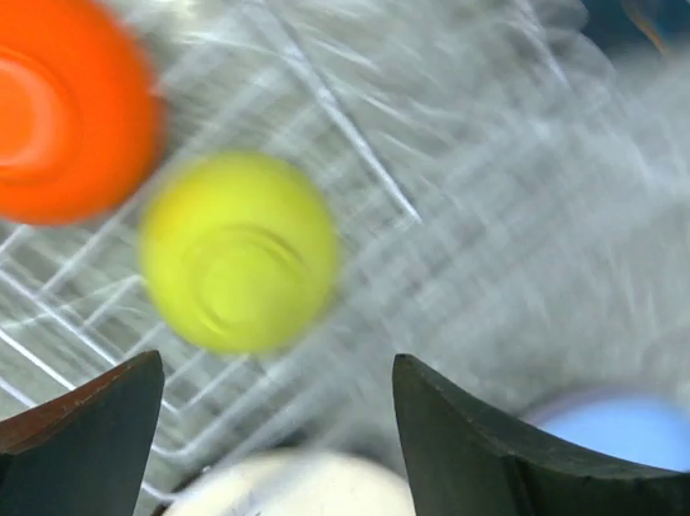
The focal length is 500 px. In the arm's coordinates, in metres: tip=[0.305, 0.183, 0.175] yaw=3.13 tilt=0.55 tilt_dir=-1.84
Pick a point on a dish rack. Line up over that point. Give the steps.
Dish rack: at (0, 314)
Going straight down, the gripper lands at: (252, 279)
Offset right in the image ≈ -0.147 m
Offset up in the image ≈ -0.040 m
Image right, in the arm's axes = (cos(yaw), sin(yaw)) = (cos(3.13), sin(3.13)) = (-1.000, 0.012)
Image up, in the arm's axes = (-sin(yaw), cos(yaw)) = (-0.012, -1.000)
Move = offset right × image right + offset up × image up = -0.147 × (-1.000, 0.012) + (-0.040) × (-0.012, -1.000) = (0.147, 0.038) m
New position = tip + move = (0.305, 0.183) + (0.147, 0.038) = (0.452, 0.221) m
Distance to move = √(0.147² + 0.038²) = 0.152 m
Lined up before moving (within 0.02 m)? 0.152 ≥ 0.02, so no
